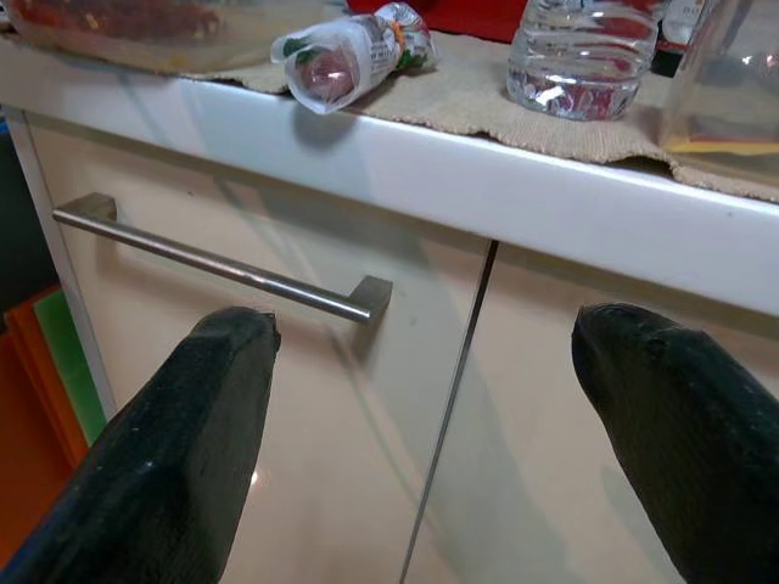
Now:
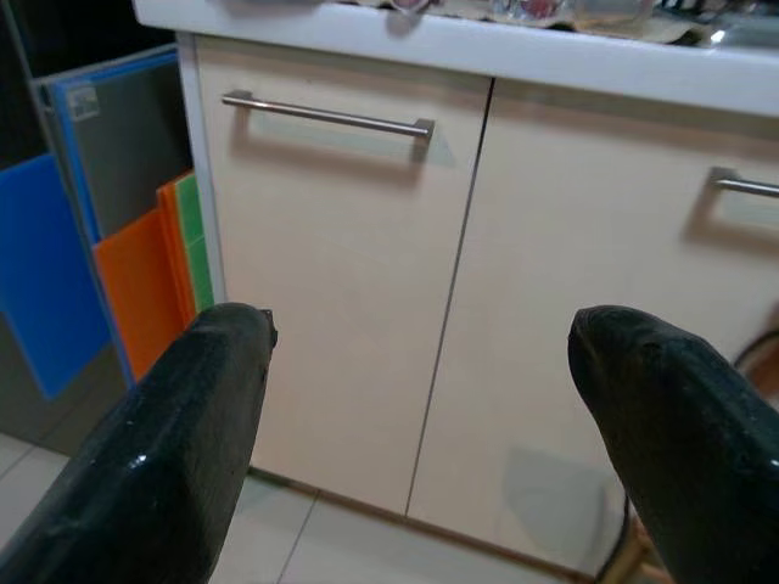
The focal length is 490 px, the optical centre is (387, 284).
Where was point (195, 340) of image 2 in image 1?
on the gripper
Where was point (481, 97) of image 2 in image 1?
[477, 267]
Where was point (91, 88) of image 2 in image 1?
out of view
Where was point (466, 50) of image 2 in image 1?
[447, 189]
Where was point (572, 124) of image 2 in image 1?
hidden
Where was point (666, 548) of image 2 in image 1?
on the gripper
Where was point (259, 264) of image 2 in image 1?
hidden
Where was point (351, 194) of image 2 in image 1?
hidden
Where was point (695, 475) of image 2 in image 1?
on the gripper
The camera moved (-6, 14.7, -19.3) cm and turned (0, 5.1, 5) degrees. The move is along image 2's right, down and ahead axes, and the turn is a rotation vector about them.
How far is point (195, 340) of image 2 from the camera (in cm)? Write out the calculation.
Match in image 1: it moves with the camera, so can't triangulate
Depth ≈ 7.5 cm
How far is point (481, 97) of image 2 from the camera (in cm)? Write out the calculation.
Match in image 1: (477, 267)
Lens distortion: small
Without the rotation = (477, 267) rotated by (0, -5.1, -5) degrees = (431, 261)
Parallax in y = 261 - 97 = 164 px
Pixels from centre = 261 - 284 = -23 px
Depth = (focal length · move down - pixels from centre · move ahead) / parallax = (490 · 14.7 - (-23) · (-19.3)) / 164 = (7203 - 443.9) / 164 = 6759.1 / 164 = 41.2 cm
